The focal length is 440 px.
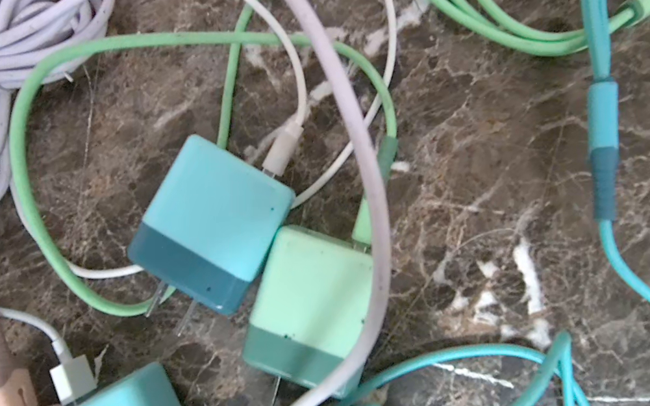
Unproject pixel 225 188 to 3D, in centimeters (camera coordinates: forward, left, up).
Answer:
(14.4, 3.2, 0.5)

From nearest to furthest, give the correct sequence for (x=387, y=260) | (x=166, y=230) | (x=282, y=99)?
1. (x=387, y=260)
2. (x=166, y=230)
3. (x=282, y=99)

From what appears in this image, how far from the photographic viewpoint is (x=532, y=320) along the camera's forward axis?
161 mm

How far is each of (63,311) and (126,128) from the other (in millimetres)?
76

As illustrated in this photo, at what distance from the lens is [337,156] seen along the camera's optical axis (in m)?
0.166

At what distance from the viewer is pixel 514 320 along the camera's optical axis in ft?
0.530

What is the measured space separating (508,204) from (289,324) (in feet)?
0.293

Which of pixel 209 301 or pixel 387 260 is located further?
pixel 209 301

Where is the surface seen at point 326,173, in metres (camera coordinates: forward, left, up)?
(0.167, -0.001, 0.011)

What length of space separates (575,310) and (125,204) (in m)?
0.178

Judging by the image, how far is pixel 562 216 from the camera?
15.9 cm

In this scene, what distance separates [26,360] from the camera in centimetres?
18.7

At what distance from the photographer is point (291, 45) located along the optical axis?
0.510 feet

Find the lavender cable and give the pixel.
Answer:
[380,205]

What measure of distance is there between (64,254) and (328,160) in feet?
0.380

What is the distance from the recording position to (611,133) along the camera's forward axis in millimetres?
130

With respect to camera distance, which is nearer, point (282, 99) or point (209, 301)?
point (209, 301)

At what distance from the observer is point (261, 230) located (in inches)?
5.70
